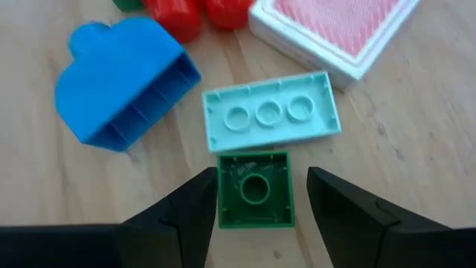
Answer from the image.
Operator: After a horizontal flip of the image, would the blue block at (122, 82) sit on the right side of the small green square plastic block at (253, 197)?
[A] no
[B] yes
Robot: [B] yes
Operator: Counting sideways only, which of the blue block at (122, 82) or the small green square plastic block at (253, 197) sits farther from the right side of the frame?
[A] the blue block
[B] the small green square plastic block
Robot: [A] the blue block
